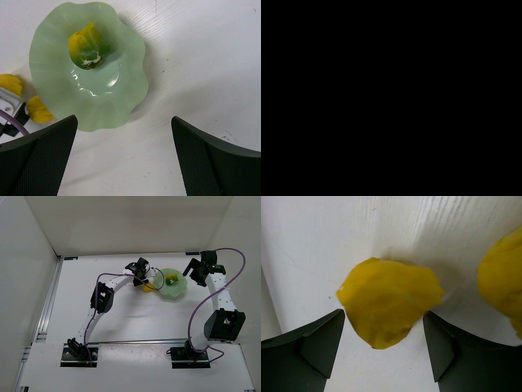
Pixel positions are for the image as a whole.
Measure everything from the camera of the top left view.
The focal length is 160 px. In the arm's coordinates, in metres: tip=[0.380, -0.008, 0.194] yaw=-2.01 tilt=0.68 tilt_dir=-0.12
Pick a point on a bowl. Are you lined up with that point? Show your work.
Bowl: at (121, 123)
Where the gripper would land if it went straight down: (145, 93)
Gap right in the image ≈ -0.043 m
Gap up in the image ≈ -0.059 m
Image right, in the arm's axes = (cos(yaw), sin(yaw)) = (cos(-2.01), sin(-2.01)) = (-0.425, -0.905)
Image up, in the arm's axes = (-sin(yaw), cos(yaw)) = (0.905, -0.425)
Move = gap right × image right + gap up × image up = -0.043 × (-0.425, -0.905) + (-0.059) × (0.905, -0.425) = (-0.035, 0.064) m
Goal = tip + move = (0.380, -0.008) + (-0.035, 0.064) = (0.345, 0.056) m
Distance to move = √((-0.035)² + 0.064²) = 0.073 m
Lined up (within 0.02 m)? 0.073 ≥ 0.02, so no
